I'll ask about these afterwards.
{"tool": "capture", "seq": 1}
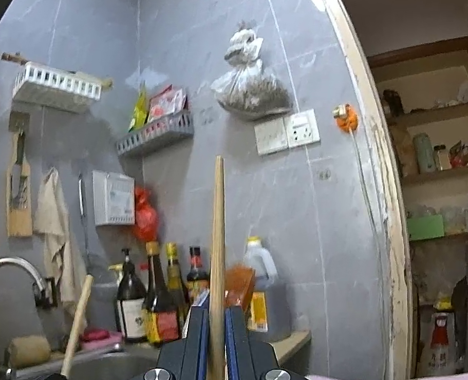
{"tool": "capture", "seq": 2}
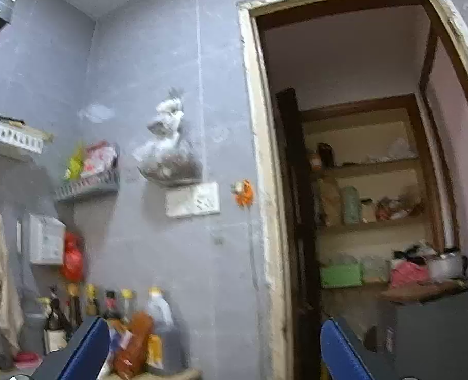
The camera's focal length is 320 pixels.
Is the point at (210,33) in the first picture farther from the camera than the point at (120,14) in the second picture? No.
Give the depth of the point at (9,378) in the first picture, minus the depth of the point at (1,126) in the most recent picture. -34.7 centimetres.
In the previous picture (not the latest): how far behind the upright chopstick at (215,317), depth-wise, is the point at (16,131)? About 59.7 centimetres.
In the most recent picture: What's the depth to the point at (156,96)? About 109.5 centimetres.
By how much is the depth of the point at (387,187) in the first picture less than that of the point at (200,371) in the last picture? 13.6 centimetres.
